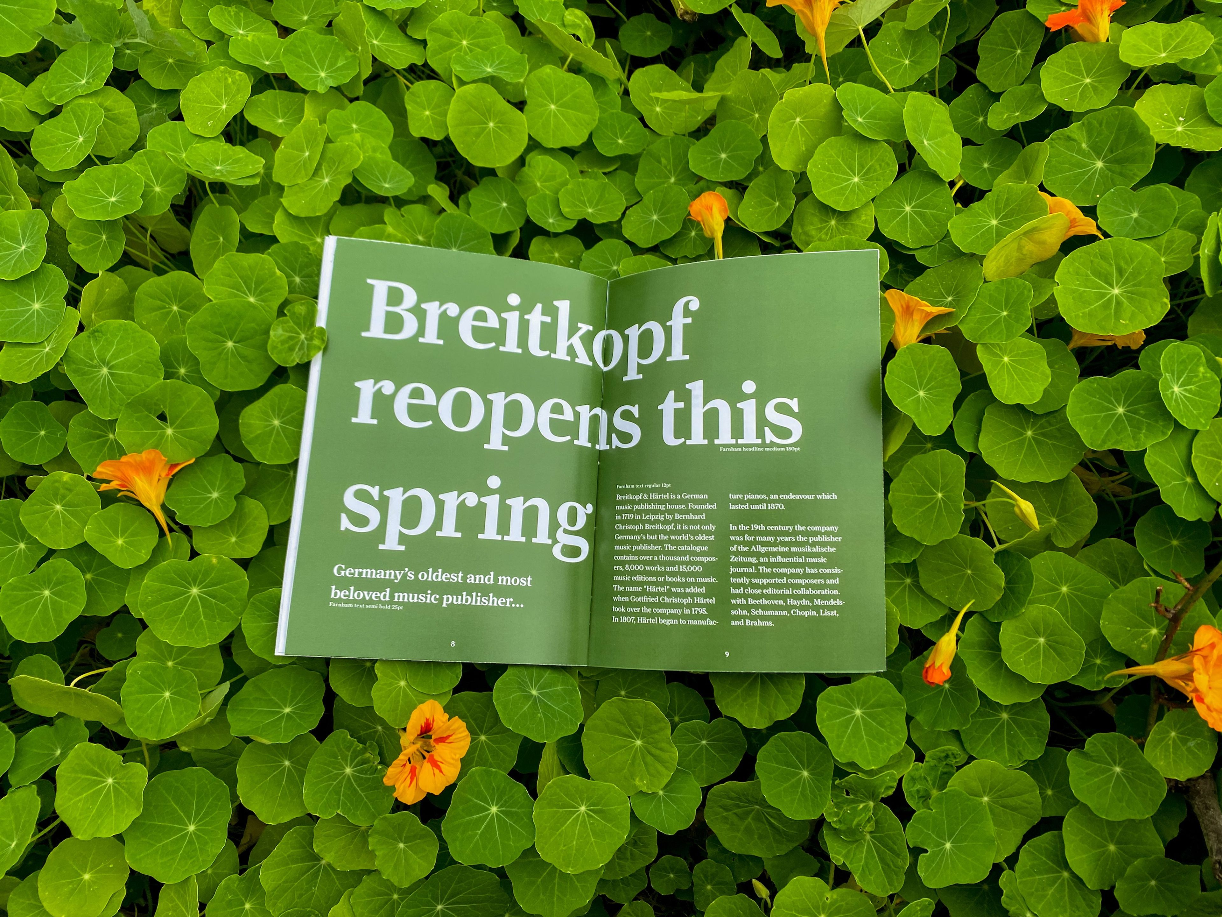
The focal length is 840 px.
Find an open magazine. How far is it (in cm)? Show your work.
Location: (590, 462)
Endpoints: (302, 462), (879, 462)
Apparent size = 879 - 302 = 577 px
Real size: about 31.1 cm
Depth = focal length * real size / apparent size = 840 * 31.1 / 577 = 45.3 cm
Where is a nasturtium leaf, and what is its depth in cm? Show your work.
Location: (179, 824)
Endpoints: (148, 874), (212, 774)
Apparent size = sqrt((212 - 148)^2 + (874 - 774)^2) = 119 px
Real size: about 6.0 cm
Depth = focal length * real size / apparent size = 840 * 6.0 / 119 = 42.4 cm
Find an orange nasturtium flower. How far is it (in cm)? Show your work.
Location: (141, 478)
Endpoints: (99, 465), (166, 487)
Apparent size = sqrt((166 - 99)^2 + (487 - 465)^2) = 71 px
Real size: about 3.6 cm
Depth = focal length * real size / apparent size = 840 * 3.6 / 71 = 42.6 cm
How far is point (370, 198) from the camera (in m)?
0.51
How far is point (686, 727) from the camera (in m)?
0.44
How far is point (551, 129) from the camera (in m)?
0.50
